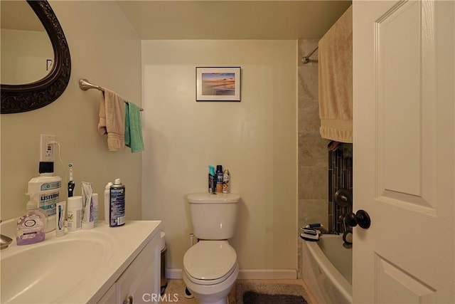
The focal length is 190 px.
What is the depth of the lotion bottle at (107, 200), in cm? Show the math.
Endpoints: (109, 182), (105, 223)
Actual span ≈ 17.5 cm
Span in pixels = sqrt((109 - 105)^2 + (223 - 182)^2) = 41 px
Depth = focal length * actual span / span in pixels = 190 * 17.5 / 41 = 81.1 cm
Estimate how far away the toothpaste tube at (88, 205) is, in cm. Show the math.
Endpoints: (87, 182), (87, 228)
Actual span ≈ 18.8 cm
Span in pixels = 228 - 182 = 46 px
Depth = focal length * actual span / span in pixels = 190 * 18.8 / 46 = 77.7 cm
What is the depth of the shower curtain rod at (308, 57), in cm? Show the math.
Endpoints: (301, 61), (318, 48)
Actual span ≈ 18.6 cm
Span in pixels = sqrt((318 - 301)^2 + (61 - 48)^2) = 21 px
Depth = focal length * actual span / span in pixels = 190 * 18.6 / 21 = 168.3 cm
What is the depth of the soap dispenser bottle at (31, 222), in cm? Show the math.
Endpoints: (31, 198), (30, 244)
Actual span ≈ 14.5 cm
Span in pixels = sqrt((31 - 30)^2 + (244 - 198)^2) = 46 px
Depth = focal length * actual span / span in pixels = 190 * 14.5 / 46 = 59.9 cm
